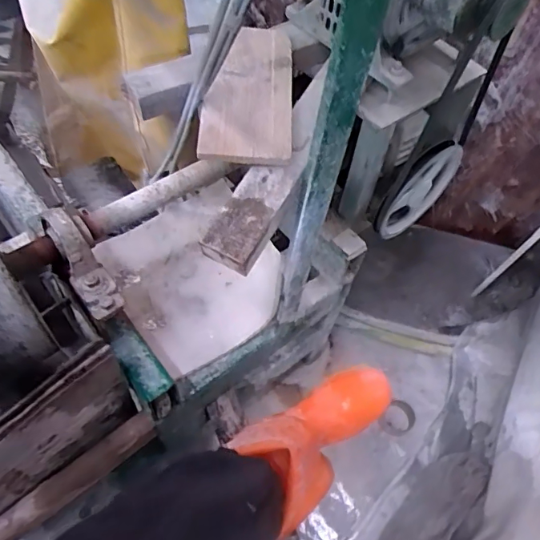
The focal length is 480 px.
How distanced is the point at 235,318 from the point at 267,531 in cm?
44.5

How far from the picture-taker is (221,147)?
62.4 cm

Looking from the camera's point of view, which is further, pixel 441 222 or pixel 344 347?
pixel 441 222

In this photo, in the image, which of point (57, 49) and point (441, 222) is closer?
point (57, 49)

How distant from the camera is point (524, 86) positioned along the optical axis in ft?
3.499

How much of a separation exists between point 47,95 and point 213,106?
1.976 ft

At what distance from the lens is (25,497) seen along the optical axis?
2.460ft

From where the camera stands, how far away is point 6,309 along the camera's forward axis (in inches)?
21.74

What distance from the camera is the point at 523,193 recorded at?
137.3 centimetres

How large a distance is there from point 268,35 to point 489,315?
1.053 meters

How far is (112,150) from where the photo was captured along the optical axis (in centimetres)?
117.4

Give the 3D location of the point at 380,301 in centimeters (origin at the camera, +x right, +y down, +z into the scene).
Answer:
(32.4, 9.3, 141.6)

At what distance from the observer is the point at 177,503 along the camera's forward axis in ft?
1.352

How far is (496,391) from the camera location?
1.158 meters

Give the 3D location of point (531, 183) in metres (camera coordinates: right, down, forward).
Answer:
(0.723, -0.240, 1.331)

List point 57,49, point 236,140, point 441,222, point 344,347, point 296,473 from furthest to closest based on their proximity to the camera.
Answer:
1. point 441,222
2. point 344,347
3. point 57,49
4. point 236,140
5. point 296,473

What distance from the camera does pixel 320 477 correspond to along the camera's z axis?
2.513 feet

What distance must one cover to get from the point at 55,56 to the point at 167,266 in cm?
41.9

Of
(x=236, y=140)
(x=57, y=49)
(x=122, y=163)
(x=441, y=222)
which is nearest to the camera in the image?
(x=236, y=140)

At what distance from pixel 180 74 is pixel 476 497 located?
938 millimetres

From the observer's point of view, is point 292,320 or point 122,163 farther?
point 122,163

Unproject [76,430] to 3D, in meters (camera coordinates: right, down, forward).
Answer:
(-0.297, 0.246, 0.739)

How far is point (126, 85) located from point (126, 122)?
0.945 feet
